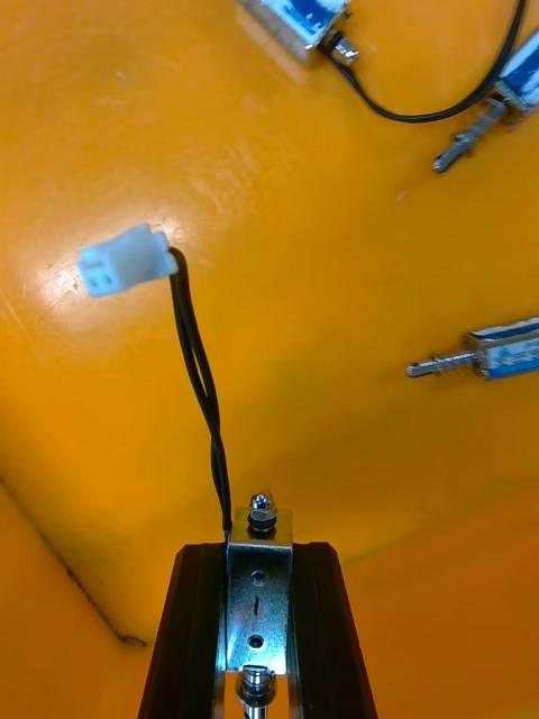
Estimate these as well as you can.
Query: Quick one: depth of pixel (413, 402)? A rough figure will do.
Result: 6 in from the camera.
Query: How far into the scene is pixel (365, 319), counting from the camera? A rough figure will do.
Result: It's about 6 in away.
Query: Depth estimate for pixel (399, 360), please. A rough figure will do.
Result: The depth is 6 in.
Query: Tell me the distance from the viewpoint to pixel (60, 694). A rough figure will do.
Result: Roughly 6 in from the viewpoint.
